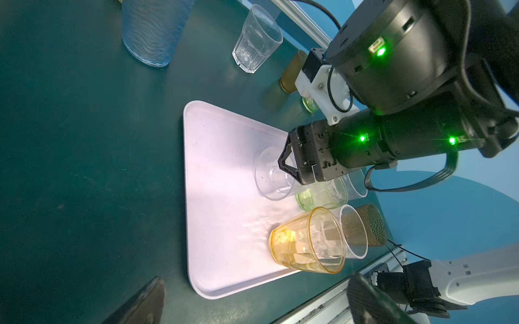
[request] Report x, y, z in m for the tall blue tumbler, relative to the camera, with axes x right, y down, z forward.
[reply] (-0.120, -0.175, 0.215)
